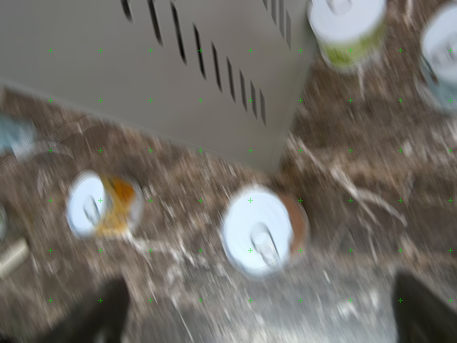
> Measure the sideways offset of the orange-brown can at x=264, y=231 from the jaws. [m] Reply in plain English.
Just about 0.007 meters right.
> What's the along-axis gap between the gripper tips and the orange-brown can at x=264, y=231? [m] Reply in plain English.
The orange-brown can at x=264, y=231 is 0.129 meters ahead.
